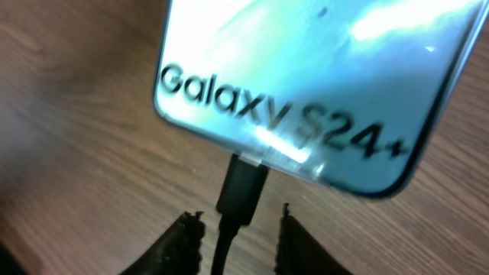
- the phone at [309, 82] sideways distance from gripper: Right 0.016 metres.
- gripper-frame up/down to the phone at [309, 82]: Up 0.059 metres.
- camera depth of the phone at [309, 82]: 0.057 metres.
